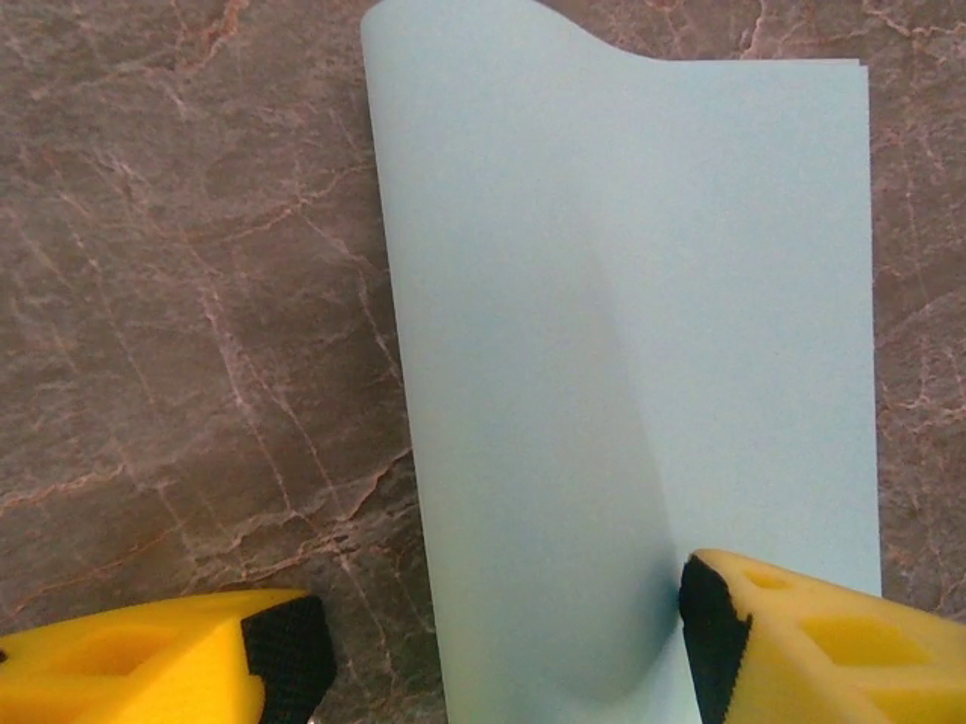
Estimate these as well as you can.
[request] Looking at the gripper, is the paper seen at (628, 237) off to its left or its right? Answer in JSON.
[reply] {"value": "right"}
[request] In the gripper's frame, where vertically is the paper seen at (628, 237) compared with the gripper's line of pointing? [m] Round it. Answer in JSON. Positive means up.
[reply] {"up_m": 0.05}
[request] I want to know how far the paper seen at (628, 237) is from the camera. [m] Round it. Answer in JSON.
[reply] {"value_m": 0.09}
